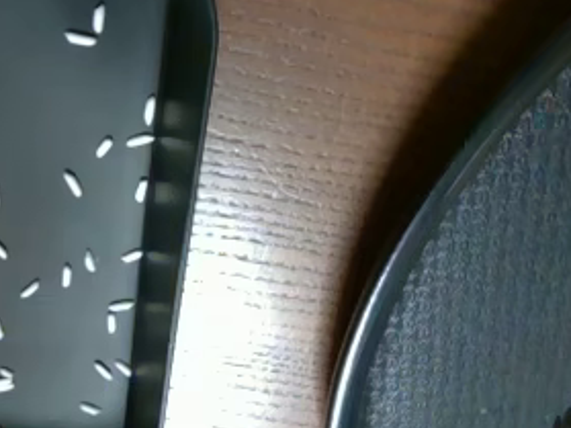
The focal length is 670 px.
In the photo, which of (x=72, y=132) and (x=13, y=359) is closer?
(x=72, y=132)

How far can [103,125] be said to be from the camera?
0.155 metres

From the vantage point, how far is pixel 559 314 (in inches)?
7.78

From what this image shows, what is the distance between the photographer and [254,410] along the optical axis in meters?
0.206

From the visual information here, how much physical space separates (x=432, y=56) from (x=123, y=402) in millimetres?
129

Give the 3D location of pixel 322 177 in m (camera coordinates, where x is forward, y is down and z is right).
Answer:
(0.171, -0.009, 0.009)

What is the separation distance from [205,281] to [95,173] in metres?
0.044

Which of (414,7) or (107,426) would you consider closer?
(414,7)

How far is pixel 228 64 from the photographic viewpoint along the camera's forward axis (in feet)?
0.508

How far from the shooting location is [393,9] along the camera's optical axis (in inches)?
6.06

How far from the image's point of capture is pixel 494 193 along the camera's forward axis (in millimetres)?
176

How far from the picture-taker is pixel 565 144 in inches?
6.76

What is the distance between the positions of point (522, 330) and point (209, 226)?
9.7 cm

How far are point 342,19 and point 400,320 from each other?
0.282 feet

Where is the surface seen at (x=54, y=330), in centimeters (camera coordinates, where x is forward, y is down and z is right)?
(18.0, 3.2, -6.4)

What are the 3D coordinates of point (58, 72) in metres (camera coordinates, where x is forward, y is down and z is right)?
(0.148, -0.032, -0.052)

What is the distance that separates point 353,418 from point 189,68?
11.0cm

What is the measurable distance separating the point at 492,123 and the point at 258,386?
0.337 feet

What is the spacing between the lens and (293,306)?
19.0cm

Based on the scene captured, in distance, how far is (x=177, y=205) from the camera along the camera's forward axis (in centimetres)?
15.9

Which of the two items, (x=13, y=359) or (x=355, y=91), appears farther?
(x=13, y=359)
